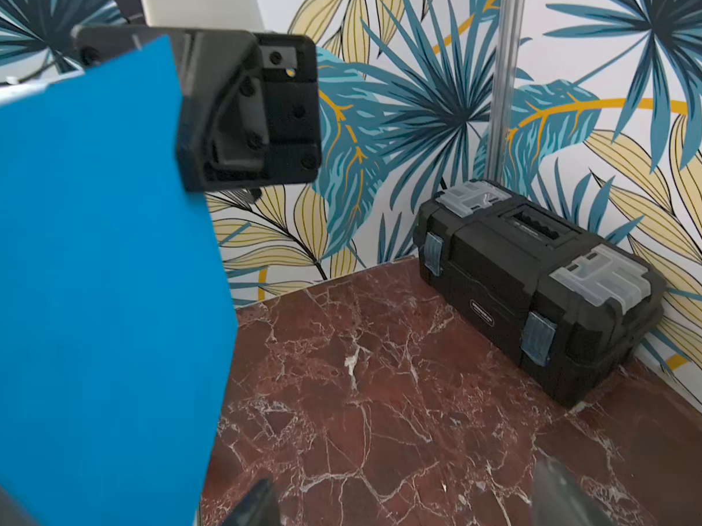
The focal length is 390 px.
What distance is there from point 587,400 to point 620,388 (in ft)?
0.216

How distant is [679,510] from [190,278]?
634mm

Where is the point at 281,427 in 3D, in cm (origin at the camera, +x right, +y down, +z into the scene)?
(-10.0, 23.4, 62.2)

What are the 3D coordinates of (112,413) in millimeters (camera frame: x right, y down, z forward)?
(-49, 29, 90)

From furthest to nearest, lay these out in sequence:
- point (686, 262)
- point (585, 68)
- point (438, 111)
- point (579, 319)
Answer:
point (438, 111) → point (585, 68) → point (686, 262) → point (579, 319)

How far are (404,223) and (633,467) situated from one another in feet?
2.086

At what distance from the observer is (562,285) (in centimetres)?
52.0

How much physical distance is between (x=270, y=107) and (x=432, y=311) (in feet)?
2.046

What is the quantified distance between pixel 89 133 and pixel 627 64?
72.5cm

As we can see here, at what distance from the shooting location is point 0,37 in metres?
0.590

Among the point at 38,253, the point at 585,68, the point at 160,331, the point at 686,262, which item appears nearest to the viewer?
the point at 38,253

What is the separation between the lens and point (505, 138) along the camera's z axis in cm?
87.3

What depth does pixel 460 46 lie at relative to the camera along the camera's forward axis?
2.498ft

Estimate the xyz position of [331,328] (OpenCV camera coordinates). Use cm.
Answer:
(-3.1, 11.7, 76.9)

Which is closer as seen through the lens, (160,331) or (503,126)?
(160,331)

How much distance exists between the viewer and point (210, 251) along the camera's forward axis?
0.516 feet

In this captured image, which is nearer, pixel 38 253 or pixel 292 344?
pixel 38 253

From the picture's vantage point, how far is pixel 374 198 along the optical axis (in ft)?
2.908

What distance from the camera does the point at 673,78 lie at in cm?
49.4

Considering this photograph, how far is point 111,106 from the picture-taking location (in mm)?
99

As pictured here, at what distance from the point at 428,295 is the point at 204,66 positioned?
2.303ft

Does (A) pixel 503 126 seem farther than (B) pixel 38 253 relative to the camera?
Yes

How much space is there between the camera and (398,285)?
2.763 ft
